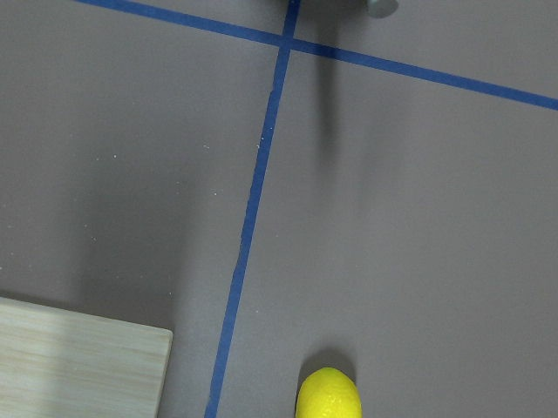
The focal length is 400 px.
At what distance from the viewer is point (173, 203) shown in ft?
1.146

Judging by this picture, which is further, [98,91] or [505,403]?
[505,403]

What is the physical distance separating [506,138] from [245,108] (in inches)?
9.39

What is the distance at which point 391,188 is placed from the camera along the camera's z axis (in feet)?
1.186

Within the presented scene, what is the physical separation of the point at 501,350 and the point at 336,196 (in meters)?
0.209

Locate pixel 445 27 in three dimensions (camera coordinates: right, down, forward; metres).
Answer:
(0.150, -0.163, 0.364)

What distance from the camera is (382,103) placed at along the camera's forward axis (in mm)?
360

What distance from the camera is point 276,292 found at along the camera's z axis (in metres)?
0.355

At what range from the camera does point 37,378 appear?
12.97 inches

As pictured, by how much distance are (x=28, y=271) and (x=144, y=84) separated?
0.616 ft

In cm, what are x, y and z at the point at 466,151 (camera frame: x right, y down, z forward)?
(16.9, -5.1, 36.6)

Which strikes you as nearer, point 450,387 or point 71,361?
point 71,361

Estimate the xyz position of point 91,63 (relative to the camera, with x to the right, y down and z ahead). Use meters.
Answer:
(-0.161, -0.124, 0.344)

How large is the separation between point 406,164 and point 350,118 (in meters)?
0.065

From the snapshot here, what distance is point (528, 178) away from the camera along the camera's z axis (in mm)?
369

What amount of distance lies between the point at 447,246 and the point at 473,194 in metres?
0.053

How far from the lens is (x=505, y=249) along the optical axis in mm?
369

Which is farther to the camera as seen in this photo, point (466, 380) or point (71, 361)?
point (466, 380)

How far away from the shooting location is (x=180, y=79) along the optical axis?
349 mm

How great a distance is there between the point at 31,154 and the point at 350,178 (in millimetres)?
275

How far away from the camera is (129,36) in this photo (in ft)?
1.134
